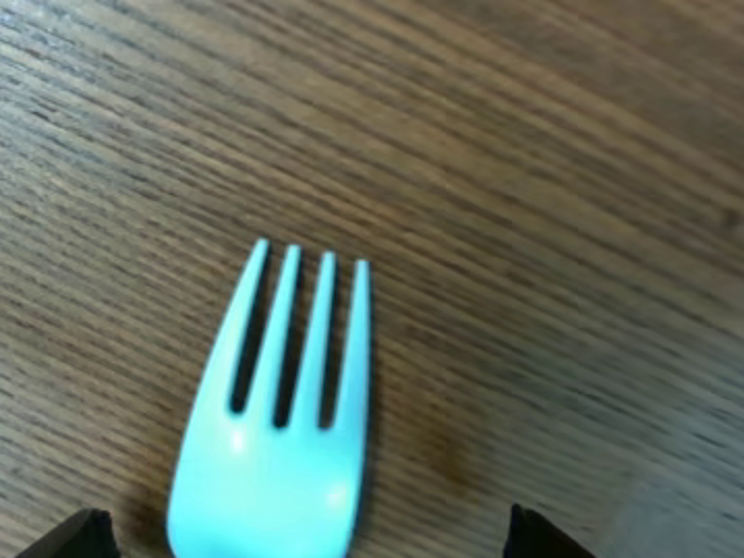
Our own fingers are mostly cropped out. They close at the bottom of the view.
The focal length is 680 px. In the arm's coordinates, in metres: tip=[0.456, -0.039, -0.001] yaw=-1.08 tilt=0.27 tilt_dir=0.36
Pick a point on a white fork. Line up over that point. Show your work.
White fork: pixel (264, 492)
Where the gripper would land: (307, 540)
Offset right in the image ≈ -0.006 m
Offset up in the image ≈ 0.008 m
Image right, in the arm's axes = (cos(yaw), sin(yaw)) = (cos(-1.08), sin(-1.08)) = (0.471, -0.882)
Image up, in the arm's axes = (-sin(yaw), cos(yaw)) = (0.882, 0.471)
Move = offset right * image right + offset up * image up = -0.006 * (0.471, -0.882) + 0.008 * (0.882, 0.471) = (0.004, 0.009) m
Target = tip + move = (0.456, -0.039) + (0.004, 0.009) = (0.460, -0.030) m
Distance to move = sqrt(0.004^2 + 0.009^2) = 0.010 m
Lined up before moving (within 0.02 m)? 0.010 < 0.02, so yes
